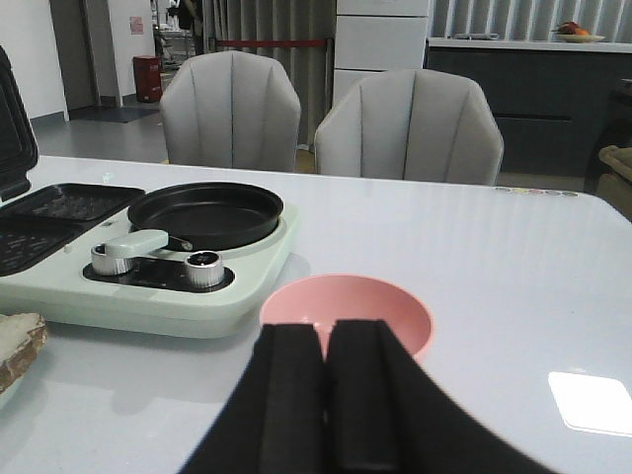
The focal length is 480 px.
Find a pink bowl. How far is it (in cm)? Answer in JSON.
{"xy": [319, 300], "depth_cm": 42.4}
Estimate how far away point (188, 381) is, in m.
0.388
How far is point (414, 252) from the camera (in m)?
0.619
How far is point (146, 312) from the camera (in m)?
0.391
